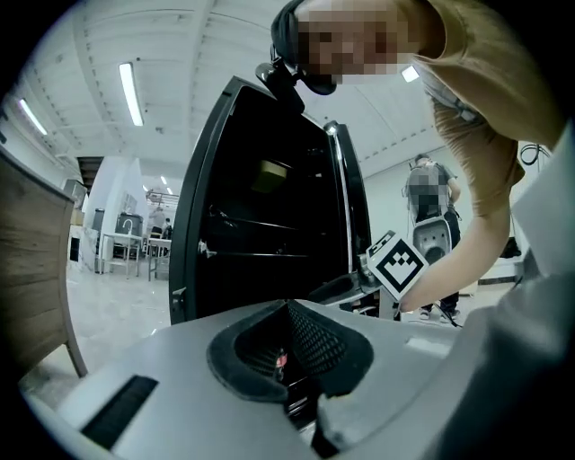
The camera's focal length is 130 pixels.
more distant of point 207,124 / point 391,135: point 391,135
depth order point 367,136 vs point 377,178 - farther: point 377,178
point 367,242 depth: 0.3 metres
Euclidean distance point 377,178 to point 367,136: 1.1 metres
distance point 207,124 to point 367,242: 0.4 metres
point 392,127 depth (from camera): 1.9 metres
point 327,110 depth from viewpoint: 1.8 metres
